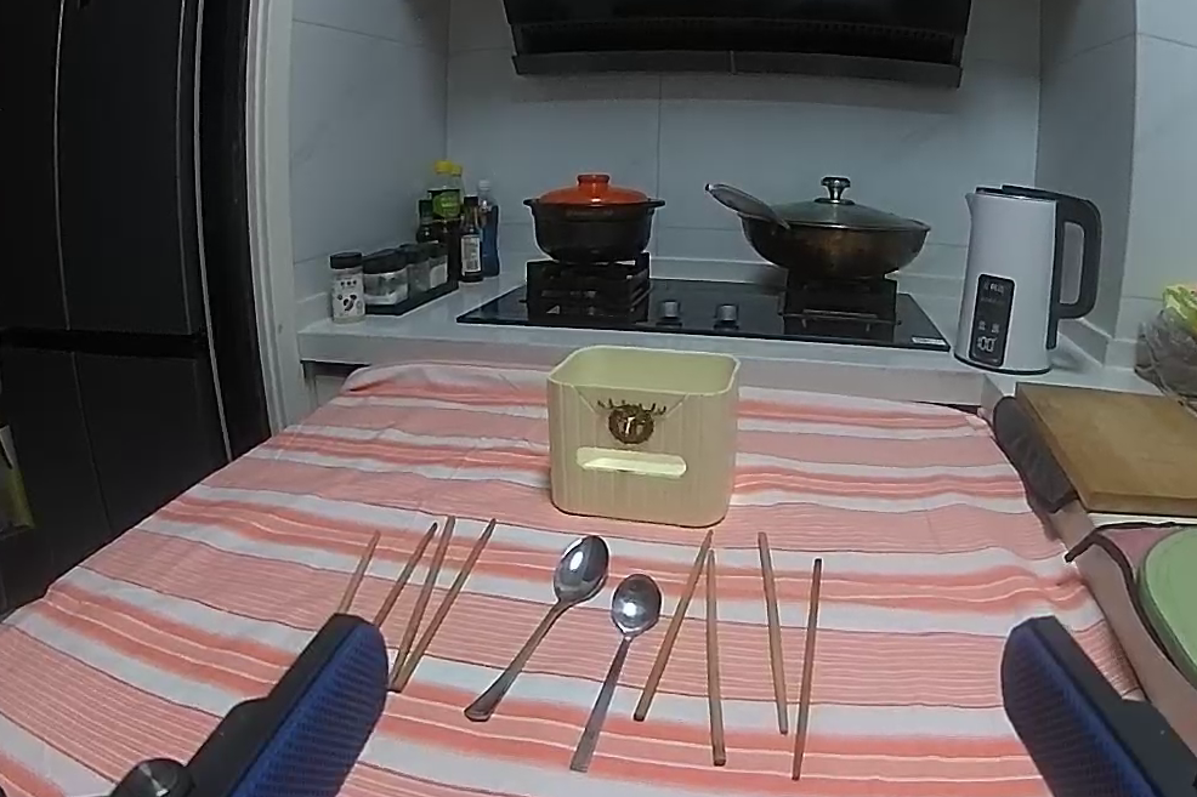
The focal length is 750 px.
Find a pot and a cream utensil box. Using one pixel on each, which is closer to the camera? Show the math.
Pot: pixel (835, 239), depth ≈ 112.0 cm
Cream utensil box: pixel (640, 420), depth ≈ 63.9 cm
Depths: 63.9 < 112.0
Closer: cream utensil box
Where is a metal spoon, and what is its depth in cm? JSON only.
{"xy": [585, 563], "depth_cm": 56.6}
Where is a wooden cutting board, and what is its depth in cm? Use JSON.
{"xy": [1132, 454], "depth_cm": 62.7}
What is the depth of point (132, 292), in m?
1.067
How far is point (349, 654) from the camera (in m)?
0.095
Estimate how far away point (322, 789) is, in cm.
8.2
